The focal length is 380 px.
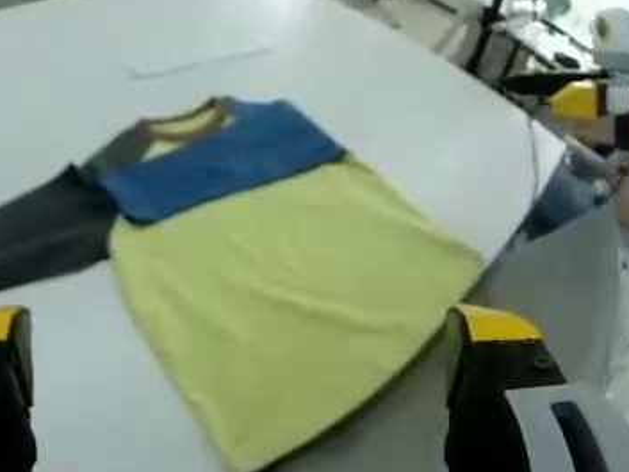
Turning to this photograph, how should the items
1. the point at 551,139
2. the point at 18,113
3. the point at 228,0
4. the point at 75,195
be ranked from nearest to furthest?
the point at 75,195, the point at 18,113, the point at 551,139, the point at 228,0

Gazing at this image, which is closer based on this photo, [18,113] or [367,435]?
[367,435]

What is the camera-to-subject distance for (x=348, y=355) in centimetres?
34.5

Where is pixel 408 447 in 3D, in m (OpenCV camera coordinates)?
(0.097, 0.203, 0.310)

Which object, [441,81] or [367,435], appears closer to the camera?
[367,435]

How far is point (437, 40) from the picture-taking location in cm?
340.3

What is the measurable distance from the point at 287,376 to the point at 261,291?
9.0cm

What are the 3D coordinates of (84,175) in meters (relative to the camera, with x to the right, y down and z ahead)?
(-0.271, -0.063, 0.385)

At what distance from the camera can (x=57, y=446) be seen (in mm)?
219

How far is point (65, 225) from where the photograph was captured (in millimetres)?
340

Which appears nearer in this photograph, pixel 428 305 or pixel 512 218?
pixel 428 305

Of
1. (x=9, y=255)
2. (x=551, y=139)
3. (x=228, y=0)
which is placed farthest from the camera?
(x=228, y=0)

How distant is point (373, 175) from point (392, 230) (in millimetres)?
94

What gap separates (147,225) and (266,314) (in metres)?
0.157

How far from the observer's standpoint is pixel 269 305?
35.8 centimetres

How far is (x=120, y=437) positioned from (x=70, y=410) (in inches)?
1.87

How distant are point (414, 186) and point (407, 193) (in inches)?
0.92

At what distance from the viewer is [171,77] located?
22.20 inches

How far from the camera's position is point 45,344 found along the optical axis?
10.48 inches

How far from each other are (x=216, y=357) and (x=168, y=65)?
52.4 cm

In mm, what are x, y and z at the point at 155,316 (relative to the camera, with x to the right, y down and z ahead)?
(-138, 78, 317)

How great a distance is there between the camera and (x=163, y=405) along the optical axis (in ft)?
0.897

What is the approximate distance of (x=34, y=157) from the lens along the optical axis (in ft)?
1.261
